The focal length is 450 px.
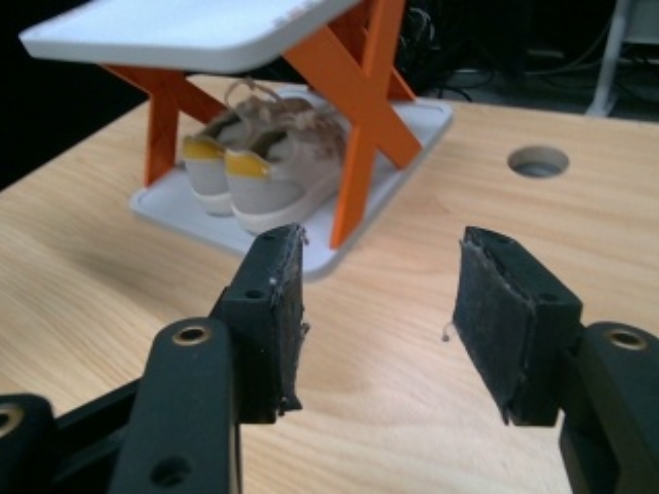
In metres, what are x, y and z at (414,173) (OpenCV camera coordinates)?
(0.077, -0.066, 0.401)

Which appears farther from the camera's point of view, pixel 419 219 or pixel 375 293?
pixel 419 219

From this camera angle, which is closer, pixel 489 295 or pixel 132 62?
pixel 489 295

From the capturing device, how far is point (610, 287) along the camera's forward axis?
274mm

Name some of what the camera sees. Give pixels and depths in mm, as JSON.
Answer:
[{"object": "shoes", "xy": [260, 163], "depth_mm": 328}, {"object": "rack", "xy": [219, 31], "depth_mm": 240}]

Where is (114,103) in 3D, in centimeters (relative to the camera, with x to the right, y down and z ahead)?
(-49.1, -32.8, 103.6)

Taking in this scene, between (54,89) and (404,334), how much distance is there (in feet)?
3.15

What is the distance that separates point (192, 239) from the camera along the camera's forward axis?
0.40 m

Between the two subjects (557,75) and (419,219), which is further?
(557,75)

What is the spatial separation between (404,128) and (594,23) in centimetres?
175.2

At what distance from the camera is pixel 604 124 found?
398 mm

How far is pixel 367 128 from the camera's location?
0.32 metres

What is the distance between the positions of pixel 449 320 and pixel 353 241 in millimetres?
101

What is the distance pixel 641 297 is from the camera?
0.27m

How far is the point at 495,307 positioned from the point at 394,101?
433 millimetres

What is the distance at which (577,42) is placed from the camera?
67.67 inches

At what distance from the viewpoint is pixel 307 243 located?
13.66 inches

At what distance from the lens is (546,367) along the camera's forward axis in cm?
7.6
